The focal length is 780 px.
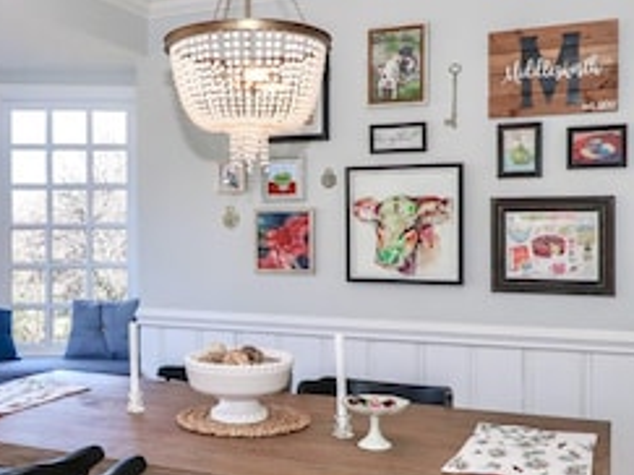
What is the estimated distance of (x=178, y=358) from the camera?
155 inches

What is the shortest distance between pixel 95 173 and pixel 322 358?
1863 mm

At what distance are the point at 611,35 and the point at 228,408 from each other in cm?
217

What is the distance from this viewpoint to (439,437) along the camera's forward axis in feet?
6.86

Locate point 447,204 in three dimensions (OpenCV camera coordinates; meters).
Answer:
(0.54, -0.14, 3.44)

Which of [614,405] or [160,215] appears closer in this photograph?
[614,405]

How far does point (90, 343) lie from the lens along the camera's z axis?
4.20 meters

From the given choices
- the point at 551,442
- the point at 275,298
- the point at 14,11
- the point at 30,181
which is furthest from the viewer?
the point at 30,181

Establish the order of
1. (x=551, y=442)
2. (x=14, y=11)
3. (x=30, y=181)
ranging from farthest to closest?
1. (x=30, y=181)
2. (x=14, y=11)
3. (x=551, y=442)

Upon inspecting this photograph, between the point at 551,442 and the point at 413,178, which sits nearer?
the point at 551,442

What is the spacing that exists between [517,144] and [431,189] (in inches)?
15.5

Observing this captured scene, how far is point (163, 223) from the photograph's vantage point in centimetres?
398

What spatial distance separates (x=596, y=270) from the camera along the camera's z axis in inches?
128

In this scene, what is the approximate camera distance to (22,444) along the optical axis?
1.92 metres

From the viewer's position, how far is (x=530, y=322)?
3342 mm

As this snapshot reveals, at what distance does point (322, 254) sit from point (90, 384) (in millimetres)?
1367

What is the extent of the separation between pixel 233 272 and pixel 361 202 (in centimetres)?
74

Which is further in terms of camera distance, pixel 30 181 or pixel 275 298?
pixel 30 181

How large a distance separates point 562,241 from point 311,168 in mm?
1142

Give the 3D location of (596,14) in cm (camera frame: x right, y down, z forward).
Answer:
(109, -88, 327)

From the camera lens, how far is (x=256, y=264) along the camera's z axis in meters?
3.78

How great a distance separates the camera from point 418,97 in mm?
3495

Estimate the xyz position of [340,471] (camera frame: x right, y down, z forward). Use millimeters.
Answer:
(47, 534, 1770)
